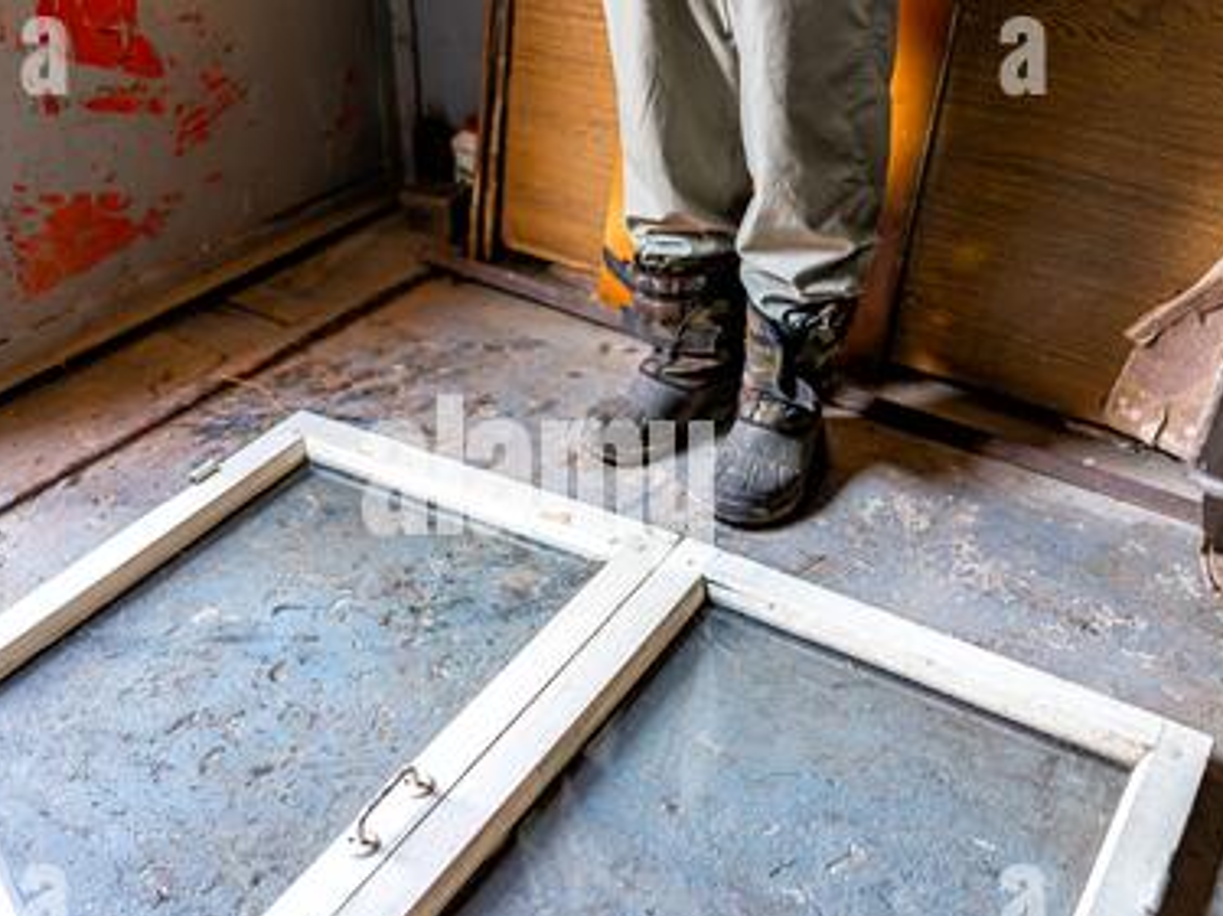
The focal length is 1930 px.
In this picture, how far from the camera is the point at [229, 376] (cm)? Roughly is fine.

245 centimetres

What depth does the camera see the metal window latch @ [379, 800] at (cm)? Roughly is fine.

174 centimetres

between the point at [653, 816] and the black work boot @ [781, 415] which is further from camera

The black work boot @ [781, 415]

Tell me the distance from the camera to the point at [980, 536]. [cm] Roughly is fine.

216 centimetres

Report the depth value at the point at [1058, 197]. [cm] Roughly is fine.

222 centimetres

What distance is there between the black work boot @ [781, 415] and the metal window latch @ [379, 800] (cm)? Roughly is fine.

73 centimetres

